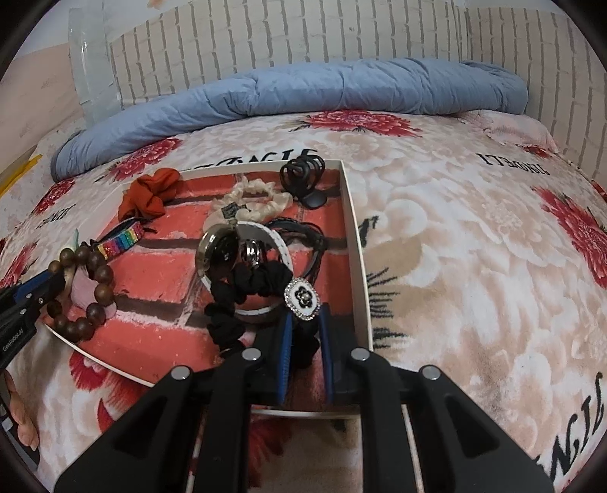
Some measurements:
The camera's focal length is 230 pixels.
Please report the distance between the lens and the spot at pixel <230, 135>. Give it in centimetres. No need to be exact. Roughly 47 cm.
Kindly provide the distance between the spot at pixel <320, 149> and the spot at pixel <145, 82>. Give it in centimetres. No need to be exact. Roughly 111 cm.
Range to the spot at pixel <145, 82> (centimetres)? No need to be exact. Roughly 73 cm.
By how much does the camera's distance to the spot at pixel <185, 131> exceed its distance to the spot at pixel <320, 149> (centimetres)? No need to be exact. Roughly 24 cm.
which of the spot at pixel <412, 236> and the spot at pixel <344, 115> does the camera see from farther away The spot at pixel <344, 115>.
distance from camera to the spot at pixel <426, 114> (centimetres)? No need to be exact. Roughly 57 cm.
distance from the spot at pixel <185, 131> to the spot at pixel <344, 115> (centimetres)? No need to be exact. Roughly 47 cm.
Any idea how far the spot at pixel <412, 236> is from the spot at pixel <426, 114> (centimetres)? No need to be exact. Roughly 62 cm.
